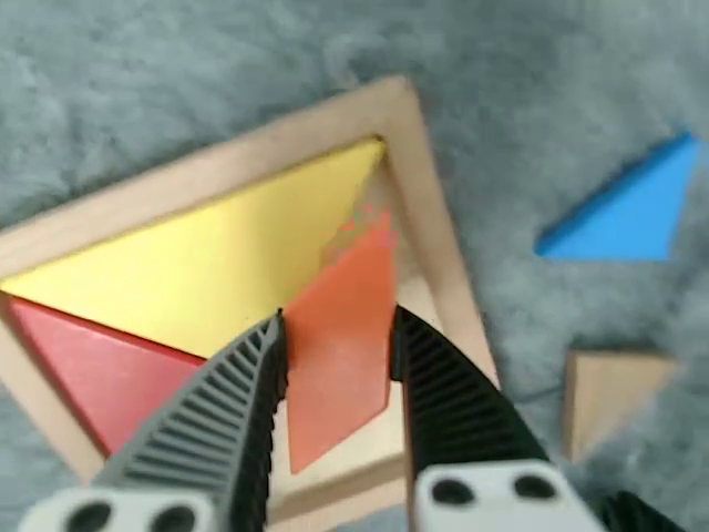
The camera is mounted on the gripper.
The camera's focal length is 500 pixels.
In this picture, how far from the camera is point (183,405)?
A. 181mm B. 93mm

B.

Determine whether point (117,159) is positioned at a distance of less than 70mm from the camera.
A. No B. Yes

A.

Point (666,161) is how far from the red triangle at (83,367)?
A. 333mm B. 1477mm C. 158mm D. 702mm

C.

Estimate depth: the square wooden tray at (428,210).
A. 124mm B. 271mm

A.

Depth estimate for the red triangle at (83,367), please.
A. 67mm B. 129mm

B.

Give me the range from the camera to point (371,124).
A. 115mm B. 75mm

A.

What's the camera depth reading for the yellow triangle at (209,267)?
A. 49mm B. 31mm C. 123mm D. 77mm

C.

